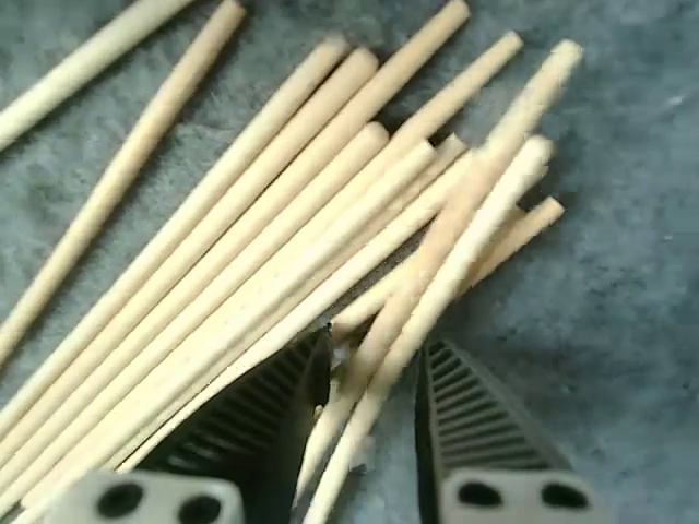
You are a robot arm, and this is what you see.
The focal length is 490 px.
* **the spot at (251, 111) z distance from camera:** 107 mm
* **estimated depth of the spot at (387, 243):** 112 mm
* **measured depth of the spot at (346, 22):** 98 mm
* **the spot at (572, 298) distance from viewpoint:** 116 mm
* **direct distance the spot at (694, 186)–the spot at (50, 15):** 140 mm
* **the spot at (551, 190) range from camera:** 107 mm
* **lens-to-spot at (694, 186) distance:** 102 mm
